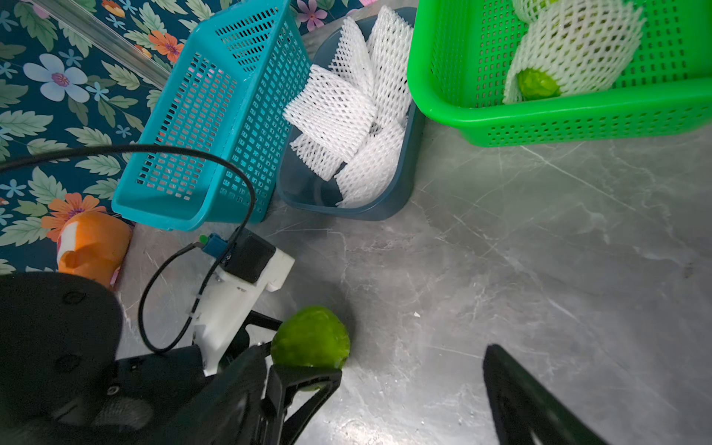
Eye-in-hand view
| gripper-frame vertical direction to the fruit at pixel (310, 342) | down |
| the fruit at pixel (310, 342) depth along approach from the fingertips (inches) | 3 |
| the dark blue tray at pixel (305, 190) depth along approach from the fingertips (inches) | 10 |
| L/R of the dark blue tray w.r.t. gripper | left |
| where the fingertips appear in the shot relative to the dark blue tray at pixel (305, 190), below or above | below |
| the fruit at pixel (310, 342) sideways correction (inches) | 2 to the left |
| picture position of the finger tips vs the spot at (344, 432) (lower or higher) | higher |
